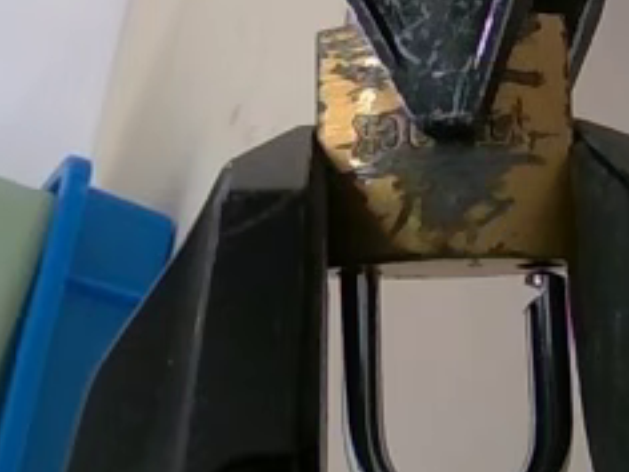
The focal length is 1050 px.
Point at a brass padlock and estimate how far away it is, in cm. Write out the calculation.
Pixel: (419, 204)
Opposite edges: (327, 155), (572, 141)
Apparent size = √((572 − 327)² + (155 − 141)²) = 245 px
Real size ≈ 2.1 cm
Depth = focal length × real size ÷ apparent size = 1050 × 2.1 ÷ 245 = 9.0 cm
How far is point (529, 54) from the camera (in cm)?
9.2
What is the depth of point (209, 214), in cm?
8.0
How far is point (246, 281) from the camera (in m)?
0.071
